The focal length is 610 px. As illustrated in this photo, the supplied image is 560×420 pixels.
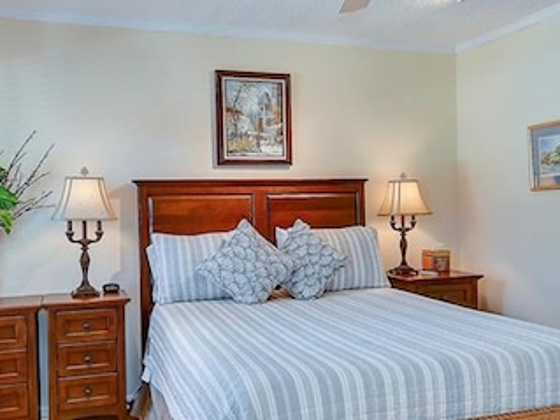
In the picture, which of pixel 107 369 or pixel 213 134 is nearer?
pixel 107 369

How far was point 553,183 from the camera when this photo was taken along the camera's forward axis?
3878 millimetres

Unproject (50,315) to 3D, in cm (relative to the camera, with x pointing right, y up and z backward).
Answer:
(-128, -59, -341)

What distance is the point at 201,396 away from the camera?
2.20 meters

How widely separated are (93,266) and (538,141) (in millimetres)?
3007

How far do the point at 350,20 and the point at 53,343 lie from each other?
2.70 m

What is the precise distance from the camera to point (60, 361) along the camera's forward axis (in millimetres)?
3404

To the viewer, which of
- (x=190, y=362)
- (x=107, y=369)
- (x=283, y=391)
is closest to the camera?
(x=283, y=391)

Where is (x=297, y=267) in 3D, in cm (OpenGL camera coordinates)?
(10, -34, -351)

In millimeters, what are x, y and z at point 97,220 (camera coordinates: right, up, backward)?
(-1078, -62, -3599)

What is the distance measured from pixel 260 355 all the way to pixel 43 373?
2.02 metres

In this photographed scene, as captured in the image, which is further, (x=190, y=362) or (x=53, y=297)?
(x=53, y=297)

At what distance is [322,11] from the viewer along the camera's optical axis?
3.79 meters

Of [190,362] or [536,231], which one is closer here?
[190,362]

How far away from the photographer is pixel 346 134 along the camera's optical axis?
447 cm

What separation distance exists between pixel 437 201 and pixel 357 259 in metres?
1.24

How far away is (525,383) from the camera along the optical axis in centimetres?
219

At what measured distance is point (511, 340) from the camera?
236 centimetres

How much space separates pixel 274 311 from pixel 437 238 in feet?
6.93

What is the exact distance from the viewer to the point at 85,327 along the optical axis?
3.46 metres

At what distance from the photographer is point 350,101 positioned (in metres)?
4.48

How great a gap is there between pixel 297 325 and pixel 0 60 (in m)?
2.47

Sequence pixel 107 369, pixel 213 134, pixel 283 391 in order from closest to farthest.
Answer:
pixel 283 391, pixel 107 369, pixel 213 134
